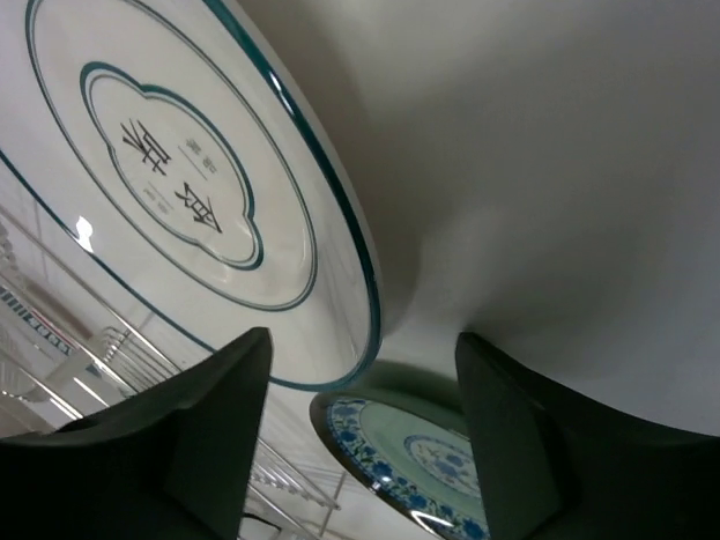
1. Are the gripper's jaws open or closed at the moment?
The jaws are open, with a gap between them.
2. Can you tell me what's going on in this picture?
A gripper with two dark fingers is close to two decorated dishes on a pale surface, with a wire rack off to the side.
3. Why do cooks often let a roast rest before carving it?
Resting helps the meat hold on to its juices when it is cut.
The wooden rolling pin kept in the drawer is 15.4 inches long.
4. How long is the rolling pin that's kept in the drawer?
15.4 inches
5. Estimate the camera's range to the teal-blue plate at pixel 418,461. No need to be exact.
~23 cm
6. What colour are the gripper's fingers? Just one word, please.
Black
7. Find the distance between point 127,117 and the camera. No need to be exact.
~16 cm
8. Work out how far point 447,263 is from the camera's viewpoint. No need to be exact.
~12 cm
